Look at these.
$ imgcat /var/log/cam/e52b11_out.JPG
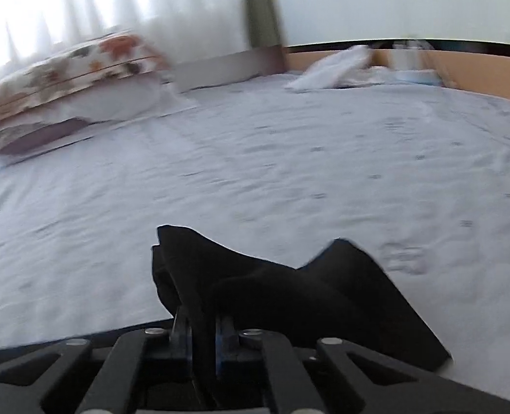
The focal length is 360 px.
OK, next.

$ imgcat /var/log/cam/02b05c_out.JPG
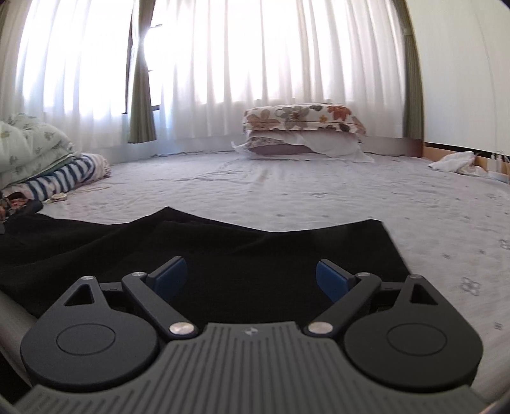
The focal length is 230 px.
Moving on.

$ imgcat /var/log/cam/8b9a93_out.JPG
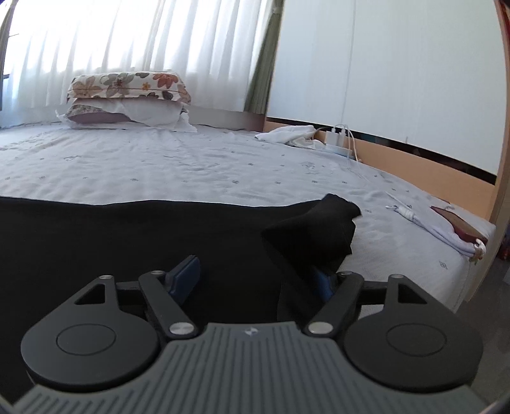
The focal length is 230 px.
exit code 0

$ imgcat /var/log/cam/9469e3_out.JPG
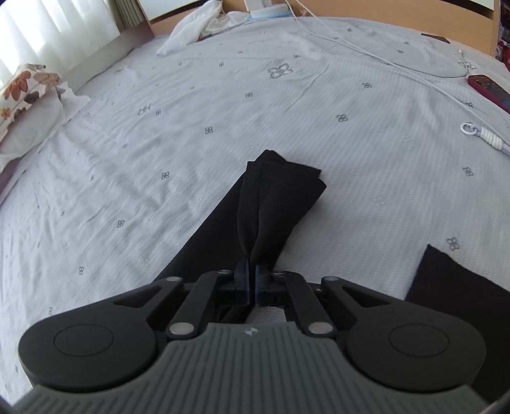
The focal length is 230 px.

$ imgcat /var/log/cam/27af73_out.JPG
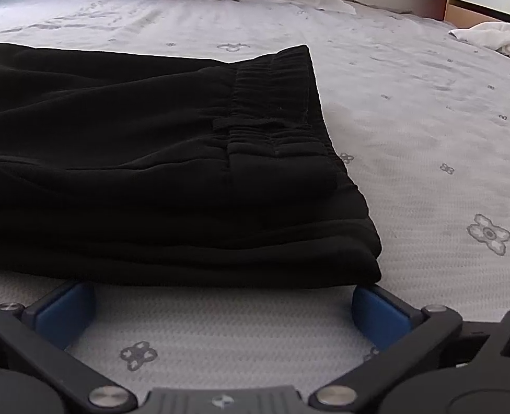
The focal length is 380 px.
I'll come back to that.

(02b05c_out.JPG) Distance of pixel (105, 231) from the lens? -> 317 millimeters.
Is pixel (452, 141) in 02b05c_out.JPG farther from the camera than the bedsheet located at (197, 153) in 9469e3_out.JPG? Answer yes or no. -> Yes.
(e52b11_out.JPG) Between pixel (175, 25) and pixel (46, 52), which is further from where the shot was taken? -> Pixel (175, 25).
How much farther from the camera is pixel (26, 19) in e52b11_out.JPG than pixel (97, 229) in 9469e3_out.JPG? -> 1011 millimeters.
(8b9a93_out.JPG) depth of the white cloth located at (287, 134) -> 1116 millimeters.
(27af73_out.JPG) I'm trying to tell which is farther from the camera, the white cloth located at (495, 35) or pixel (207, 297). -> The white cloth located at (495, 35).
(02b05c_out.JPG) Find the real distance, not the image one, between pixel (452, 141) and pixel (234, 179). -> 1407 millimeters.
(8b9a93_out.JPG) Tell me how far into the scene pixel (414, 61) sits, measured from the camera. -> 649 millimeters.
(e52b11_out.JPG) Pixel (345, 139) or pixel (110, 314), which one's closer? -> Pixel (110, 314).
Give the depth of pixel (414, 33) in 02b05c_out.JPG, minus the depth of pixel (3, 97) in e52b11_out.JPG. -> 207 millimeters.
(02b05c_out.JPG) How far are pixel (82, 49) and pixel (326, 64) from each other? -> 1843 millimeters.
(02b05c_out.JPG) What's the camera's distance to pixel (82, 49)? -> 1085 millimeters.
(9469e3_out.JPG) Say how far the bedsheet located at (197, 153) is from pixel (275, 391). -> 272 millimeters.
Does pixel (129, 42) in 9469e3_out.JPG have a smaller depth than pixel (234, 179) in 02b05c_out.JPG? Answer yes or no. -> No.
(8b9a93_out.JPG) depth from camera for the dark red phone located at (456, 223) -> 331 millimeters.
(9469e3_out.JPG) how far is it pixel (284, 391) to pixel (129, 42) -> 1671 millimeters.
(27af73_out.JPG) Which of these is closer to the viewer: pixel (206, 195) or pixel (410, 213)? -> Pixel (206, 195).
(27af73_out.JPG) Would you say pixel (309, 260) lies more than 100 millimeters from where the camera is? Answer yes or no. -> Yes.
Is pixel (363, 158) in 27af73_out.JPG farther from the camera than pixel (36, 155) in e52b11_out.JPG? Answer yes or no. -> No.
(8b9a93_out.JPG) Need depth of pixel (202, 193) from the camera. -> 330 millimeters.
